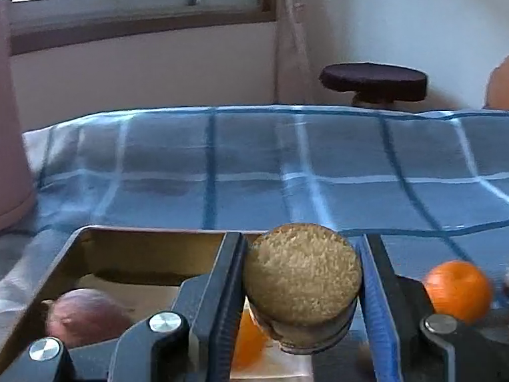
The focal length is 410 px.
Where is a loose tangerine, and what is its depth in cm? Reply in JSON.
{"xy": [458, 288], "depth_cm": 22.7}
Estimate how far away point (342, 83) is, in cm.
219.7
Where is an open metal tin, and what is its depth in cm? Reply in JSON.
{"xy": [135, 246], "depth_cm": 26.2}
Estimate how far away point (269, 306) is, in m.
0.100
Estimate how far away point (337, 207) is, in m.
0.378
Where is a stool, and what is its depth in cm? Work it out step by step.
Position in the image: (373, 83)
Endpoints: (319, 80), (427, 90)
Size in pixels = √((427 - 319)² + (90 - 80)²) = 108 px
Real size ≈ 60.1 cm
Depth = focal length · real size / size in pixels = 410 · 60.1 / 108 = 228.2 cm
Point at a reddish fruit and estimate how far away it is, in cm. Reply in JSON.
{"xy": [88, 316], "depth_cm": 16.9}
